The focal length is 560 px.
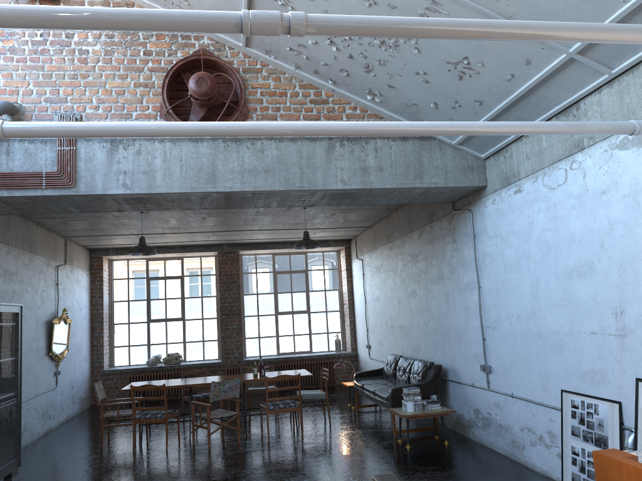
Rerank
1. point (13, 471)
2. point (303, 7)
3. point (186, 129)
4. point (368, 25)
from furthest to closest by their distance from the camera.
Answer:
point (13, 471), point (303, 7), point (186, 129), point (368, 25)

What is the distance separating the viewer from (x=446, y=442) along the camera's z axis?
7787 millimetres

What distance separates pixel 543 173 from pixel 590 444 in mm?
2739

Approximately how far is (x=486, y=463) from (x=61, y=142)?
628 cm

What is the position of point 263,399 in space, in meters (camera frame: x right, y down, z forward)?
(-1.35, 3.72, 12.96)

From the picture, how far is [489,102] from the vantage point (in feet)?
19.6

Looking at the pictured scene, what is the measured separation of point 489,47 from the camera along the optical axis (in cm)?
510

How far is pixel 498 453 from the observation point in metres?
7.10

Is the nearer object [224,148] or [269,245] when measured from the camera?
[224,148]

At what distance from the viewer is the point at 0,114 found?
20.4ft

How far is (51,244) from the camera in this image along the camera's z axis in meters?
11.1

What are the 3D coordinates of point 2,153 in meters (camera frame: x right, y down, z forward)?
(-3.61, -0.98, 6.30)

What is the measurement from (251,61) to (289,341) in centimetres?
993

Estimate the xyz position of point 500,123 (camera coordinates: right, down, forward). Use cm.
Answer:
(123, -80, 381)

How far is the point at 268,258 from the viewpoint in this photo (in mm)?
15779

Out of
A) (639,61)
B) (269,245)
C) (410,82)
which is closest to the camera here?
(639,61)

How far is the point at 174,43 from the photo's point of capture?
22.7 feet

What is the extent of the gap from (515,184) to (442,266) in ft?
8.47

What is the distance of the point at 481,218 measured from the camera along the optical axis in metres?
7.43

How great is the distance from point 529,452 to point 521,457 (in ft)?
0.70

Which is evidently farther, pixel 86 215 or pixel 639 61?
pixel 86 215

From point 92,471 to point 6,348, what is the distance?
6.52 feet
